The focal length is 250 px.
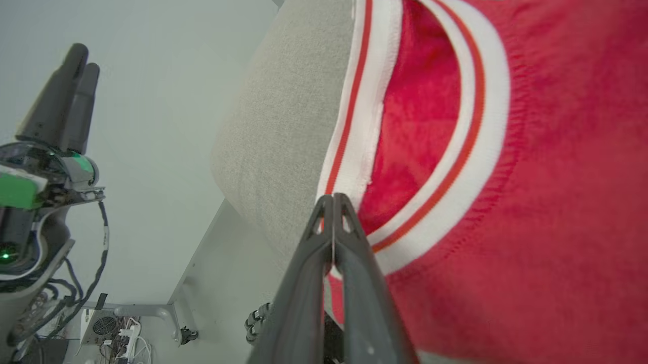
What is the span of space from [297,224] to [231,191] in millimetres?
150

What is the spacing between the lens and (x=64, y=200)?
0.19 m

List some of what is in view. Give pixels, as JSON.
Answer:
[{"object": "garment", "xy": [531, 202]}]

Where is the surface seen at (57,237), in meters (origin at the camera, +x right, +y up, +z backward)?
(-0.221, -0.048, -0.196)

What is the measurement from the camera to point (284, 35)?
38.4cm

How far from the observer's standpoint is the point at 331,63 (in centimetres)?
25.3

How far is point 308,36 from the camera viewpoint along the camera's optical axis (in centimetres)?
31.1

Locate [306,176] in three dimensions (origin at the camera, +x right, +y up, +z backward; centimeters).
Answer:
(-1.6, 0.4, -22.2)

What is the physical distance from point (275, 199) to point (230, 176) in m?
0.12

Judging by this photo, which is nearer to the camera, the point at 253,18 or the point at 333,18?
the point at 333,18

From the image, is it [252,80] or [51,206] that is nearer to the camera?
[51,206]

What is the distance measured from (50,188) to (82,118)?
8.2 cm

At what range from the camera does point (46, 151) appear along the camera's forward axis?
0.574ft

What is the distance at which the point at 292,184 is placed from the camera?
0.761 ft

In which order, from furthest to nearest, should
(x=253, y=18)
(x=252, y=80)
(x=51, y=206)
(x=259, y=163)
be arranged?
(x=253, y=18), (x=252, y=80), (x=259, y=163), (x=51, y=206)

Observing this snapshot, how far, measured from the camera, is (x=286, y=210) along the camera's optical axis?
0.23 metres

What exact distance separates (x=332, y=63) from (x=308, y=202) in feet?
0.48

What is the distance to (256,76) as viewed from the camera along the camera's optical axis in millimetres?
400
